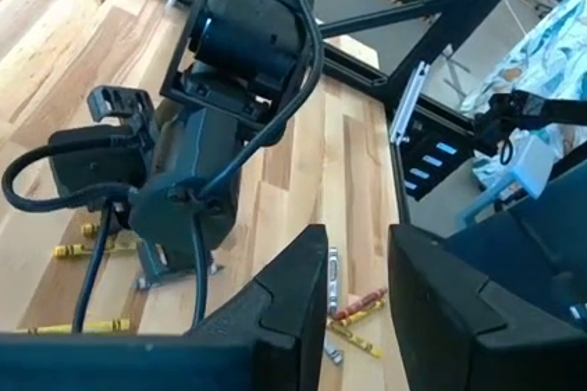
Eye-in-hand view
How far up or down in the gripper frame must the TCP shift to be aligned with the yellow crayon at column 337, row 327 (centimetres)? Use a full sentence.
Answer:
Measured in the wrist cam image, the yellow crayon at column 337, row 327's vertical distance from the end effector's aim line is 27.7 cm down.
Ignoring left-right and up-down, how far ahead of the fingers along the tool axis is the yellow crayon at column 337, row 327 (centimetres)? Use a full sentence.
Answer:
Along the tool axis, the yellow crayon at column 337, row 327 sits beyond the tool tip by 30.9 cm.
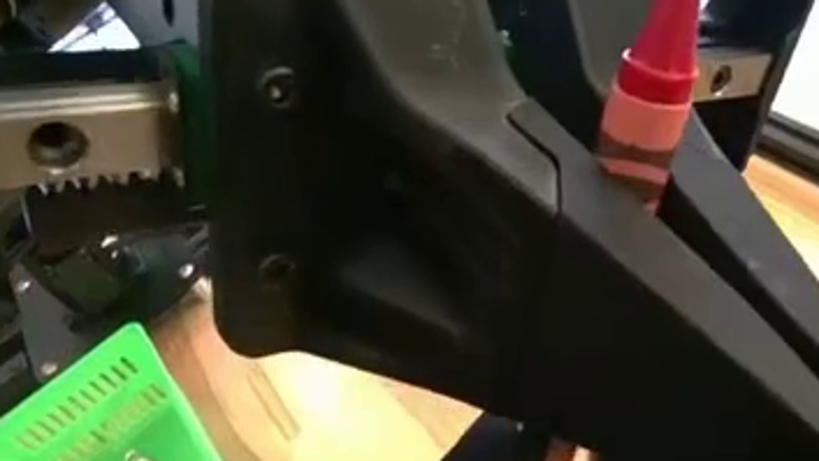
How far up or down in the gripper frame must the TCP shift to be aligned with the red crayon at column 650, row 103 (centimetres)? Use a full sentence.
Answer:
Measured in the wrist cam image, the red crayon at column 650, row 103's vertical distance from the end effector's aim line is 4.9 cm up.
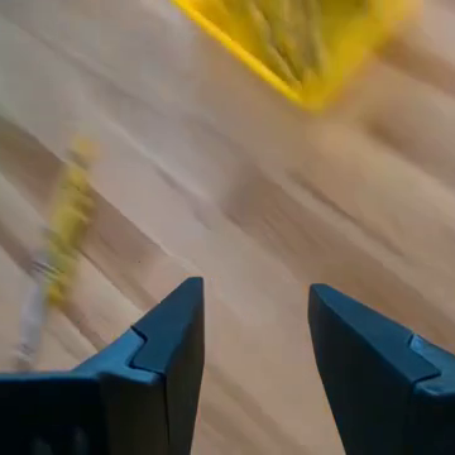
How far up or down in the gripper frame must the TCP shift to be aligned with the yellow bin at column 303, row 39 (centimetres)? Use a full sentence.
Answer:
Measured in the wrist cam image, the yellow bin at column 303, row 39's vertical distance from the end effector's aim line is 7.6 cm up.
